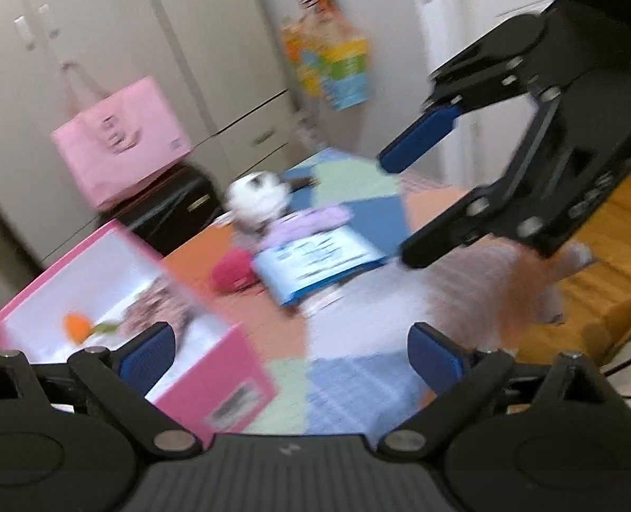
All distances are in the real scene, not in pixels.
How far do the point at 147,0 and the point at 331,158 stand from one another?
31.88 inches

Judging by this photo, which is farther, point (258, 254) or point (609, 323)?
point (609, 323)

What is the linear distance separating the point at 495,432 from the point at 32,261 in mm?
1336

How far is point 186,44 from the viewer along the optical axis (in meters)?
1.04

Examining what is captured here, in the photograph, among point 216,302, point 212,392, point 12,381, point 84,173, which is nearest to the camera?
point 12,381

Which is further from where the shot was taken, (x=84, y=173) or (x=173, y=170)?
(x=173, y=170)

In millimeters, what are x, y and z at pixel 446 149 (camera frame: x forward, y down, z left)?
(1023, -292, -369)

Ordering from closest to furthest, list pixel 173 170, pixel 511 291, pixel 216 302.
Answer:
pixel 511 291 → pixel 216 302 → pixel 173 170

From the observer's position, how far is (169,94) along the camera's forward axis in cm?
107.4

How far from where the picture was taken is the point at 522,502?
0.04 metres

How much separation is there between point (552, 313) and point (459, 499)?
57.6cm

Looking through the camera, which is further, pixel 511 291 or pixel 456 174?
pixel 456 174

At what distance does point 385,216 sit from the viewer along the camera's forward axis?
0.50 m

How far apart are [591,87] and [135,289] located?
54.0cm

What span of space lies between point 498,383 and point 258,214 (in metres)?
0.45

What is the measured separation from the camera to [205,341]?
0.41m

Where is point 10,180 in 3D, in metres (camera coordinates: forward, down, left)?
(0.828, -0.199, 0.835)

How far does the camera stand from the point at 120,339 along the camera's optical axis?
0.38m

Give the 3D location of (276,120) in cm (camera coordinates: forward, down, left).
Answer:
(139.5, -50.4, 14.0)

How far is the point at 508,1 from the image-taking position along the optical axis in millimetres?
860

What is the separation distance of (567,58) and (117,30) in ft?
3.74

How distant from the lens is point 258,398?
0.33m

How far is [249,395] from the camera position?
1.049ft
